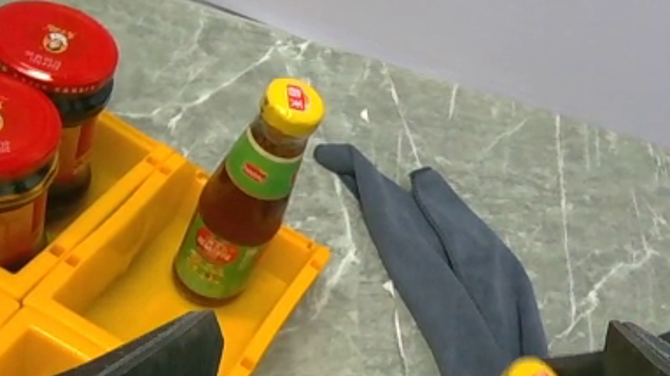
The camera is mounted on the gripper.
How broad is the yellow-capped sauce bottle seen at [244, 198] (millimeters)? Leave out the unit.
45
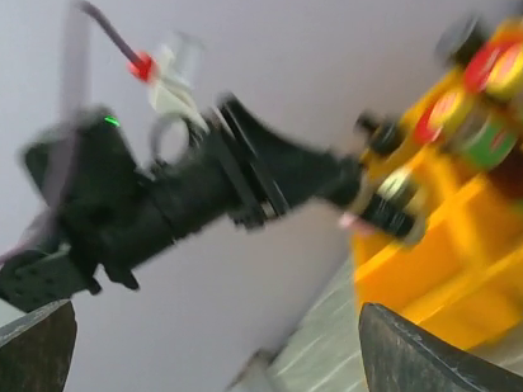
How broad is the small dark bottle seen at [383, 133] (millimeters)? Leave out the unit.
41
